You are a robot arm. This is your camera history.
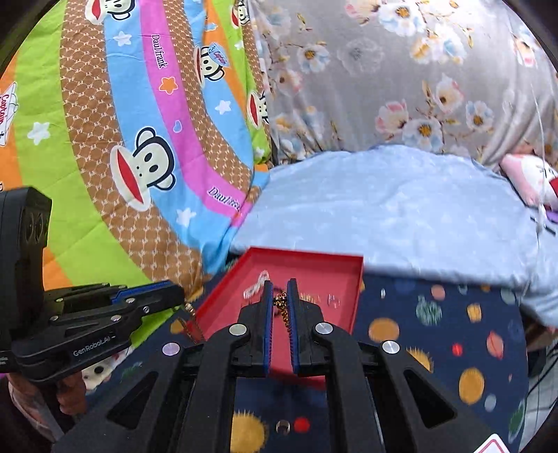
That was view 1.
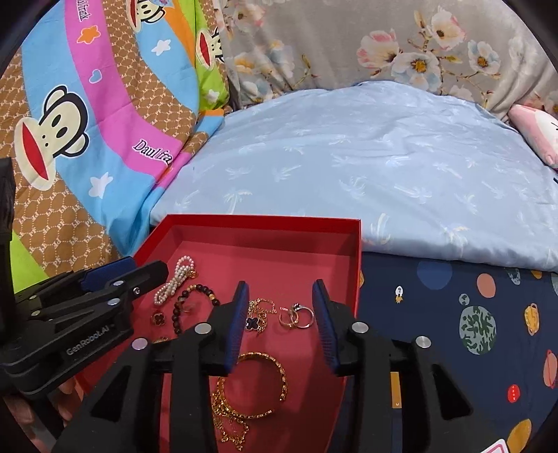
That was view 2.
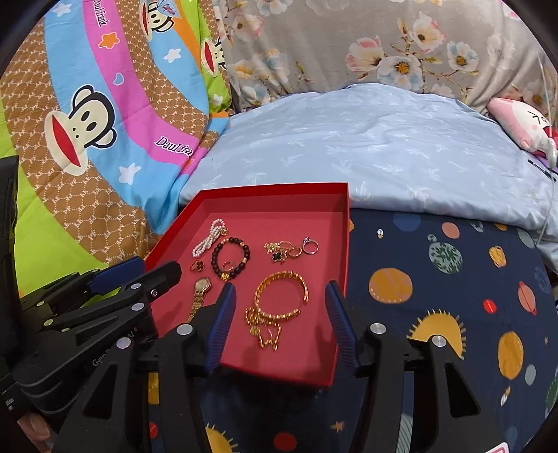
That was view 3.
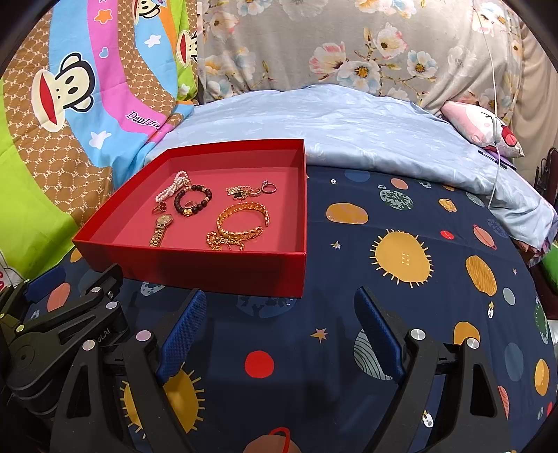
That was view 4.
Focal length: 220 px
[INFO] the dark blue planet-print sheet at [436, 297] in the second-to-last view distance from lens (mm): 177
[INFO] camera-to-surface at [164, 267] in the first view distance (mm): 428
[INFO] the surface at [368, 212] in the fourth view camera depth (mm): 241
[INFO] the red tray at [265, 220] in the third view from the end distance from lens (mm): 215
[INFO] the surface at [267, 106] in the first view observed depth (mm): 913
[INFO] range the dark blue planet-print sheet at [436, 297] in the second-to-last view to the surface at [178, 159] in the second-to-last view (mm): 526
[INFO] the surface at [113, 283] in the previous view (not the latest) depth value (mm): 132
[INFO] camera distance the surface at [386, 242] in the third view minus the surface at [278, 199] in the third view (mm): -68
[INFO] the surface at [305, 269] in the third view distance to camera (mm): 245
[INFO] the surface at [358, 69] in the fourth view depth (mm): 759
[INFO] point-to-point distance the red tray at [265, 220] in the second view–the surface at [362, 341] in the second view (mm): 162
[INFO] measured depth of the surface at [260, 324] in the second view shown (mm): 179
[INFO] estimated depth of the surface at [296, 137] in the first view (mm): 1110
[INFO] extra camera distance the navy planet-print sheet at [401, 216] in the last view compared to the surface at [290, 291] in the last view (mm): 81
